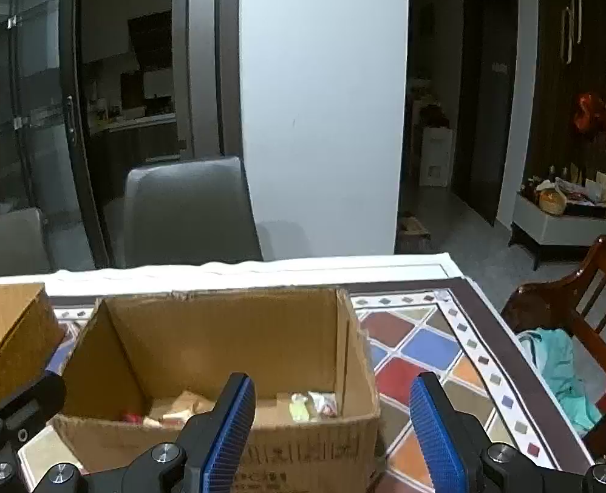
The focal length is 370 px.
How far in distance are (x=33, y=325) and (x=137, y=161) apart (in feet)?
10.673

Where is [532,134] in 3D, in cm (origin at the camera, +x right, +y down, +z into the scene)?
(146.3, -76.4, 203.2)

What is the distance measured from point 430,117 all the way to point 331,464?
12.034ft

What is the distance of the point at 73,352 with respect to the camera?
25.2 cm

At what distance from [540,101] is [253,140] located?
186.8cm

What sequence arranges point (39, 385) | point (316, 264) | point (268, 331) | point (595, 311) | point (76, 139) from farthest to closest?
point (595, 311), point (76, 139), point (316, 264), point (268, 331), point (39, 385)

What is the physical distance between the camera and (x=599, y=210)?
1888 mm

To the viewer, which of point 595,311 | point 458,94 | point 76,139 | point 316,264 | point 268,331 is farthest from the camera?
point 458,94

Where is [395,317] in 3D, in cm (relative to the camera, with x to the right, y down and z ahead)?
(13.6, 10.3, 53.3)

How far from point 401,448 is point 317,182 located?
117.4 cm

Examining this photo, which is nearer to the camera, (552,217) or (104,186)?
(552,217)

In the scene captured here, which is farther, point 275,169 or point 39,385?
point 275,169

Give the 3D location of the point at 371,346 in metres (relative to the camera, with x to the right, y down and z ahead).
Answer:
(0.090, 0.131, 0.475)

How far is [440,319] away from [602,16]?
2721mm

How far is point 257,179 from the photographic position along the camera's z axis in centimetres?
139.7

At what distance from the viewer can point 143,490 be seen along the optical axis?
0.201 ft

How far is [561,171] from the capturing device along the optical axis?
2100 millimetres

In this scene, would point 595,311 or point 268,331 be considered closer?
point 268,331

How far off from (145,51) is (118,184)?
52.62 inches

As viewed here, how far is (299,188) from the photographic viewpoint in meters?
1.422

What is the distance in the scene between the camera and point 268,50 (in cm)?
118.7

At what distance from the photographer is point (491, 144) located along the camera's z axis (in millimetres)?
2670

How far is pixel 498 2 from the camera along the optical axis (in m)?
2.178
